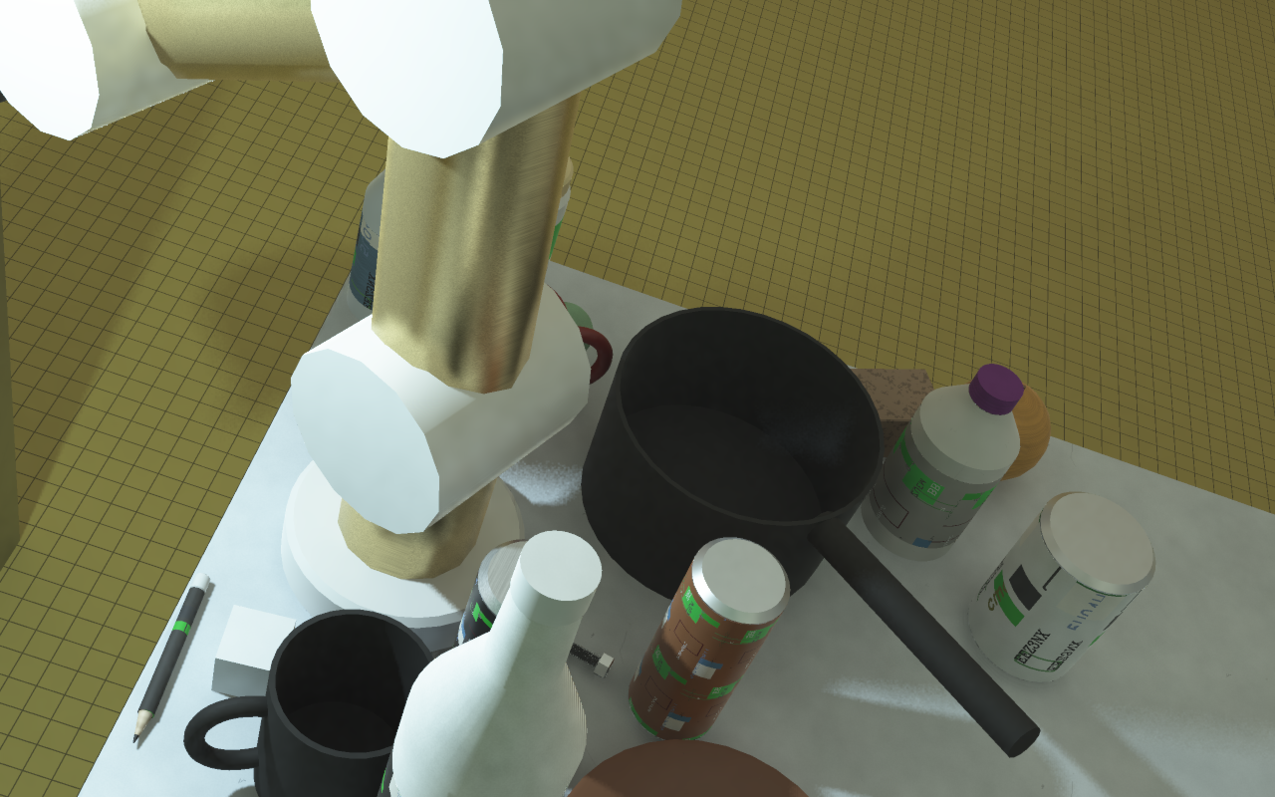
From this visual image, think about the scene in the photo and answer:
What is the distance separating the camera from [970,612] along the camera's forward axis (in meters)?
0.962

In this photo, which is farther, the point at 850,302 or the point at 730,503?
the point at 850,302

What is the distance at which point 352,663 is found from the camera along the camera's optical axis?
30.66 inches

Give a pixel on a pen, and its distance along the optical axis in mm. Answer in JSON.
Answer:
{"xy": [171, 653], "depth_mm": 795}

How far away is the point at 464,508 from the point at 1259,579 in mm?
599

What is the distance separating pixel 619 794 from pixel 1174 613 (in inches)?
17.19

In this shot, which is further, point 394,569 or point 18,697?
point 18,697

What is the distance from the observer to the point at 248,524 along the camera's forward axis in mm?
870

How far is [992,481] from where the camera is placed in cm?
93.4

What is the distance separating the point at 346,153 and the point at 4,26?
1.339 meters

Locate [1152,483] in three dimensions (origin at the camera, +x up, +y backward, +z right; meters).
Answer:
(-0.062, -1.100, 0.377)

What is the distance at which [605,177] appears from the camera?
2.111 meters

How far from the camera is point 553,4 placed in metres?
0.565

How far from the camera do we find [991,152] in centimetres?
240.9

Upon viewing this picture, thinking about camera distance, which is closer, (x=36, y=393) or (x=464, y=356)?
(x=464, y=356)

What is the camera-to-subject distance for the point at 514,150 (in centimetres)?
62.6

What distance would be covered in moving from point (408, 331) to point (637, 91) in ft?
5.327

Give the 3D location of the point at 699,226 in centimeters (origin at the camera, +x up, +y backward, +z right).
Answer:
(23.9, -209.7, 8.7)

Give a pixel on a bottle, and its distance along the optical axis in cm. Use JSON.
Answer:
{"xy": [945, 465], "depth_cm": 92.3}
